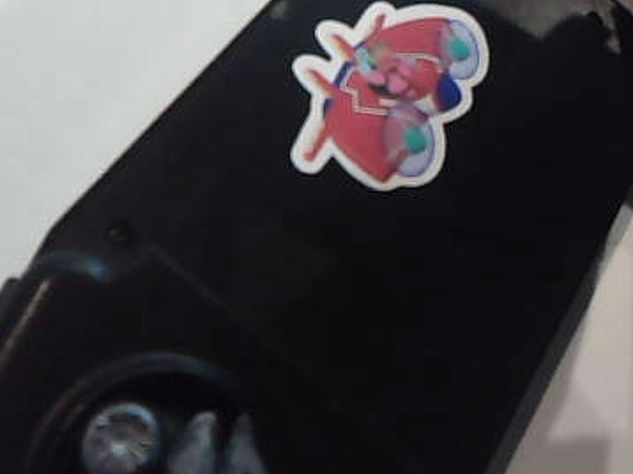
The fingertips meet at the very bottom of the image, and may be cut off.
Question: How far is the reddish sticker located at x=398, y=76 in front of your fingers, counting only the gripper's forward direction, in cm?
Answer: Approx. 7.2 centimeters.

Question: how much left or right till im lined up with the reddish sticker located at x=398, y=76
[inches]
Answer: Just about 1.1 inches to the right.

